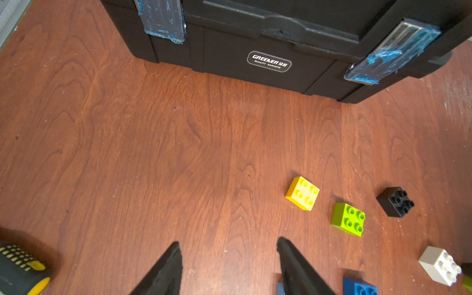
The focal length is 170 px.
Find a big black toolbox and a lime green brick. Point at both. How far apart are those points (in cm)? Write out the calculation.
Big black toolbox: at (246, 37), depth ≈ 18.7 cm
Lime green brick: at (348, 219), depth ≈ 22.3 cm
Offset across the image ≈ 25.1 cm
Depth offset = 22.3 − 18.7 = 3.6 cm
Distance = √(offset across the image² + depth offset²) = √(25.1² + 3.6²) = 25.4 cm
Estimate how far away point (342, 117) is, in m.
0.285
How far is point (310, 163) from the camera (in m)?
0.257
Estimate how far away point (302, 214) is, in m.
0.237
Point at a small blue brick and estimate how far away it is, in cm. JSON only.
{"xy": [358, 285], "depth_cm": 20.9}
